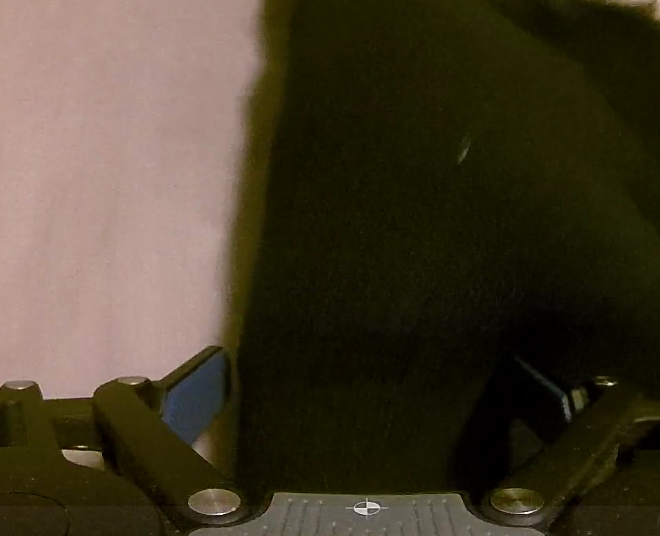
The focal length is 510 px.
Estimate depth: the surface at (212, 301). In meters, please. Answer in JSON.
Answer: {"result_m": 0.18}
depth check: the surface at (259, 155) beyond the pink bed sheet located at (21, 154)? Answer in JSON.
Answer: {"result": true}
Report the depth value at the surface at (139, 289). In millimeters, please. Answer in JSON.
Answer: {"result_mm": 170}
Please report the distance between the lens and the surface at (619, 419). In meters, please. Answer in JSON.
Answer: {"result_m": 0.08}
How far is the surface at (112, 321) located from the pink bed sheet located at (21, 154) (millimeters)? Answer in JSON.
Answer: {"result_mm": 79}
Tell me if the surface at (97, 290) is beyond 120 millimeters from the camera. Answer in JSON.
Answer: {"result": true}
